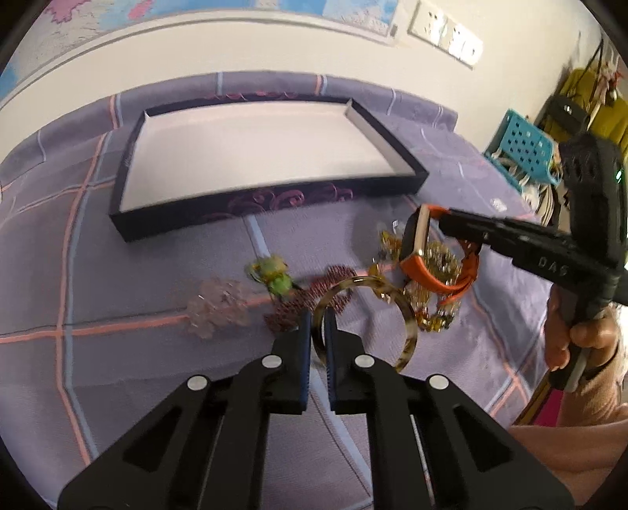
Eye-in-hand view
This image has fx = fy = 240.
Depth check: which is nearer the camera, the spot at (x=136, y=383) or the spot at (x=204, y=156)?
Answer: the spot at (x=136, y=383)
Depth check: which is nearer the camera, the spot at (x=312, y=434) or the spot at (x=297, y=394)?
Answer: the spot at (x=297, y=394)
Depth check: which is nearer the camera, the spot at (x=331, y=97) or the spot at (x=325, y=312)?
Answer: the spot at (x=325, y=312)
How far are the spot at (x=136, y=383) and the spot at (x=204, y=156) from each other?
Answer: 207 millimeters
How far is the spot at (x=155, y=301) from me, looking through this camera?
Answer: 129 millimeters
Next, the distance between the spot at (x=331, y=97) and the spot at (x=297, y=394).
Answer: 361 millimeters
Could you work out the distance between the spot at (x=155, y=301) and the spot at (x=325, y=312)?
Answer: 109 millimeters
